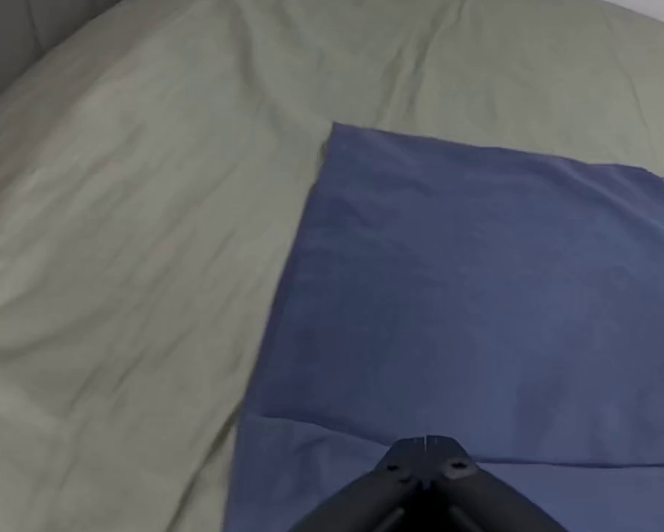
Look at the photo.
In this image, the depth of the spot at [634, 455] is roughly 17.3 cm.
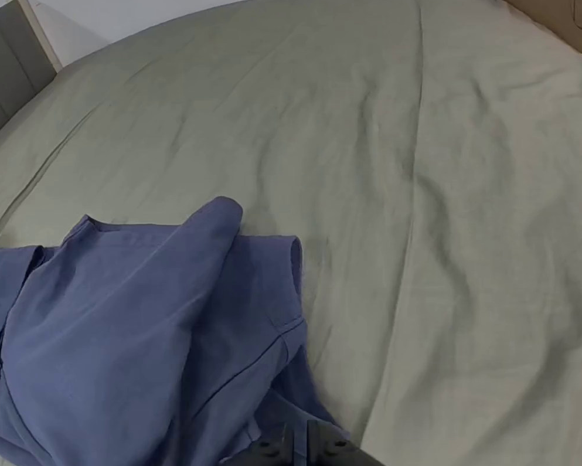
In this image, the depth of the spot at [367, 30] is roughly 48.6 cm.
